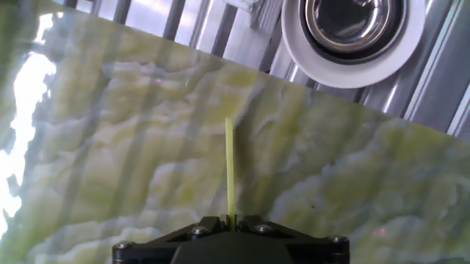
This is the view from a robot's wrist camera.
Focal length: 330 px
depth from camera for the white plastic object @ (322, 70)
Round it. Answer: 10 inches.
